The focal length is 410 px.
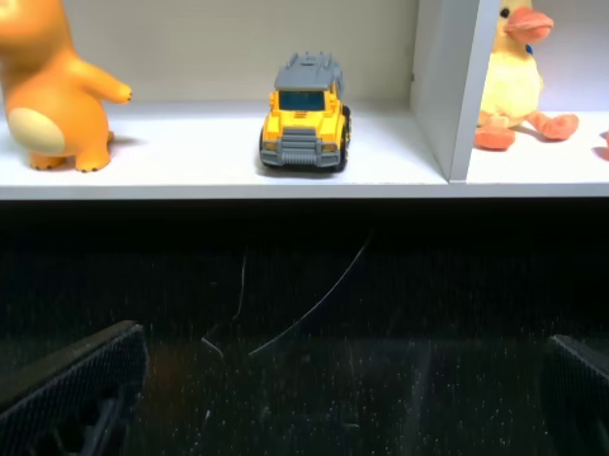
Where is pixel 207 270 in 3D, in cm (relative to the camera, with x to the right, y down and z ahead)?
(-8.5, 3.7, 36.4)

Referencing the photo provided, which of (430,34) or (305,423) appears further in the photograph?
(430,34)

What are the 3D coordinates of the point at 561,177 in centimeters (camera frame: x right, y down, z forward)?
(18.3, -3.6, 28.3)

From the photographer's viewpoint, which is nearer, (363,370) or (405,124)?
(363,370)

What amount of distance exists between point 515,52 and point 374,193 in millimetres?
170

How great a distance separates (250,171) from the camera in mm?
312

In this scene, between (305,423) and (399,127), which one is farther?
(399,127)

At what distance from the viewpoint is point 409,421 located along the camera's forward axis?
0.238m

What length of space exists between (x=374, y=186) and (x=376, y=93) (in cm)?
19.7

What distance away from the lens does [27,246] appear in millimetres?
406

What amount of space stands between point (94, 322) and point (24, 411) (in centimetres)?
27.8

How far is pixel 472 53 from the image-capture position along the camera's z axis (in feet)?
0.790

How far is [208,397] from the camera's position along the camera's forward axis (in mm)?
258

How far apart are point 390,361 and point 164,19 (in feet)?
1.269

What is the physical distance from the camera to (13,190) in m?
0.309

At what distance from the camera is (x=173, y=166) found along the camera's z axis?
12.83 inches

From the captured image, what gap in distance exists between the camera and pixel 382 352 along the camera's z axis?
280mm
